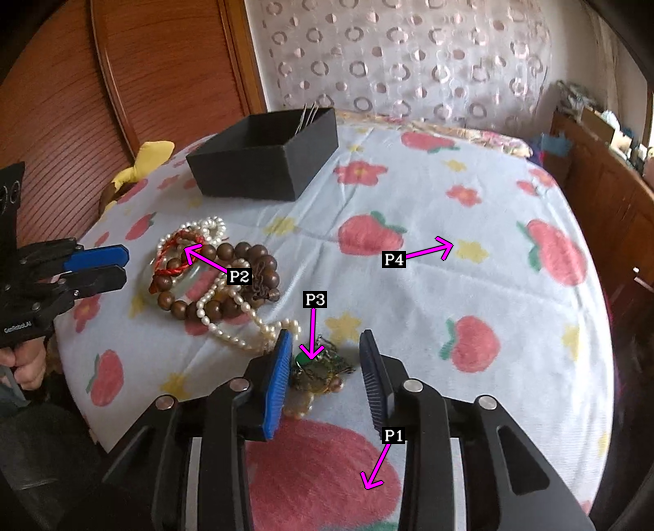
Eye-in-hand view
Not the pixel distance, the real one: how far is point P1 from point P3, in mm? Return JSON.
{"answer_mm": 72}
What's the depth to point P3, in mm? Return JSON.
{"answer_mm": 120}
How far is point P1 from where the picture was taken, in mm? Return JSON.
{"answer_mm": 82}
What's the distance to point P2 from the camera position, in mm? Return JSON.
{"answer_mm": 165}
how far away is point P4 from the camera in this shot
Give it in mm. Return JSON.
{"answer_mm": 167}
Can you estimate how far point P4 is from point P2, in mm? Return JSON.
{"answer_mm": 193}
